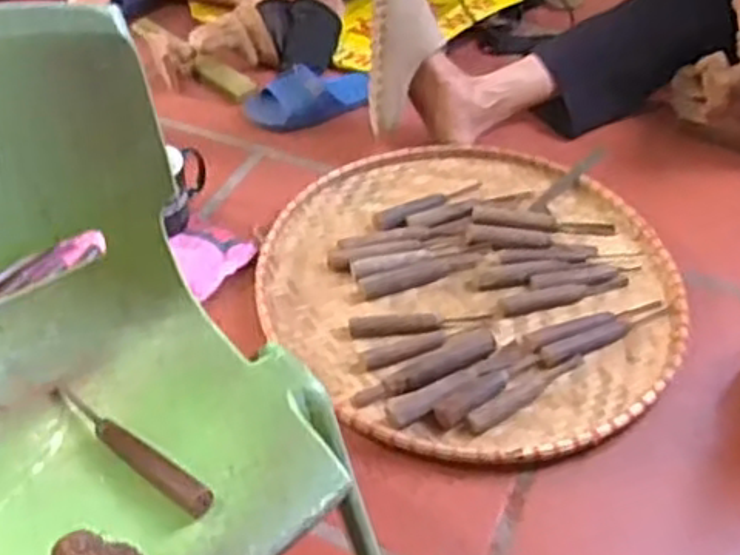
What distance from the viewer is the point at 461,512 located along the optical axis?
0.90m

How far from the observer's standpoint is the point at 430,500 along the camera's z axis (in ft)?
2.99

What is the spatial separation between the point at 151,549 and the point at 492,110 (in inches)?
33.15

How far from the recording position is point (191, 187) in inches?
46.15

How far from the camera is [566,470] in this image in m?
0.91

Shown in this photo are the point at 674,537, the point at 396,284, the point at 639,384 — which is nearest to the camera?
the point at 674,537

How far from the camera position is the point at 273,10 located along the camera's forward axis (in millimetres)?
1396

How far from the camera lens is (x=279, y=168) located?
4.062 ft

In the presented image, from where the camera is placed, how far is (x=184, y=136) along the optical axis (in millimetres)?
1256

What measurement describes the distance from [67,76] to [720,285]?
0.80 metres

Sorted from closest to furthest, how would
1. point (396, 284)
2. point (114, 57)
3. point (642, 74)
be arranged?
1. point (114, 57)
2. point (396, 284)
3. point (642, 74)

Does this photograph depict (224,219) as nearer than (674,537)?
No

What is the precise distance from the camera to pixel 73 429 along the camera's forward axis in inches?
26.49

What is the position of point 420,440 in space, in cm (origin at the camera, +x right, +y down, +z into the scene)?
(5.0, 16.2, 91.9)

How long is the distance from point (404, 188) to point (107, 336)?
1.874ft

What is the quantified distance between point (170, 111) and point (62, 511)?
793mm

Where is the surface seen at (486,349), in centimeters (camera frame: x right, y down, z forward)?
(12.8, 7.9, 100.6)

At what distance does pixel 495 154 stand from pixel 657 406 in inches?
17.03

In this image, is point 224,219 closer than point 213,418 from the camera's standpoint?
No

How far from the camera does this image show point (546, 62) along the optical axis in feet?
4.37

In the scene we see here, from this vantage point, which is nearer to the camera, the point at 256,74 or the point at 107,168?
the point at 107,168

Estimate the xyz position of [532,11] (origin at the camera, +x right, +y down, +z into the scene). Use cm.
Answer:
(27.0, -44.1, 151.4)

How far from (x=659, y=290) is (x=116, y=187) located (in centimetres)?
67.2
